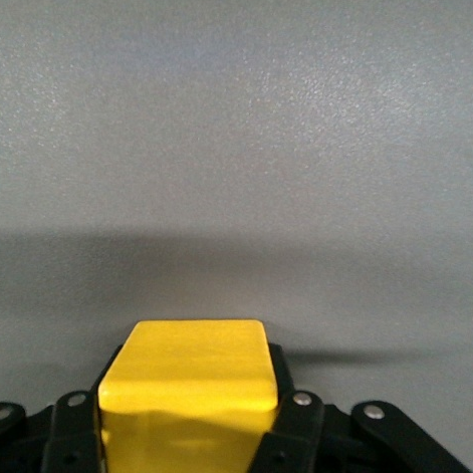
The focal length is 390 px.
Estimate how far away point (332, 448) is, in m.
0.102
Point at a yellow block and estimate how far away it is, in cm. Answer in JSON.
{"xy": [188, 400], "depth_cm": 10.7}
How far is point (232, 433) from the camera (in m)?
0.108
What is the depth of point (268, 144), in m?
0.144
